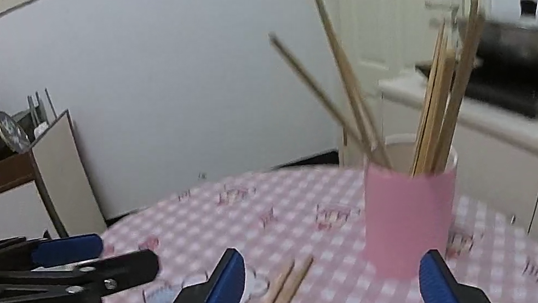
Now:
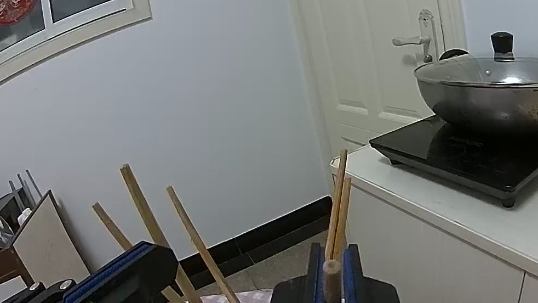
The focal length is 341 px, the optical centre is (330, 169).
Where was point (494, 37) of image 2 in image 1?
[522, 2]
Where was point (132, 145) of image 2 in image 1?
[155, 74]
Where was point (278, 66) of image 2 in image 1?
[305, 19]
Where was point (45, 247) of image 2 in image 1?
[58, 159]
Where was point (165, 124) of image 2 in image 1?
[191, 58]
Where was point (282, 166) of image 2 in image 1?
[296, 113]
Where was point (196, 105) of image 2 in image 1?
[223, 44]
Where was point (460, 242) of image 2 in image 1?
[493, 138]
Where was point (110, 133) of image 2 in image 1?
[136, 60]
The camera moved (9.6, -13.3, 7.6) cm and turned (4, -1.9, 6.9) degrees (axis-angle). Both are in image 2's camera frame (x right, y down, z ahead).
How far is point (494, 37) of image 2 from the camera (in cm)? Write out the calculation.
Same point in image 1: (522, 2)
Lens distortion: too large to triangulate
Depth: about 48.5 cm
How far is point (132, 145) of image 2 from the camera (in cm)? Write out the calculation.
Same point in image 1: (155, 74)
Lens distortion: too large to triangulate
Depth: about 135.5 cm
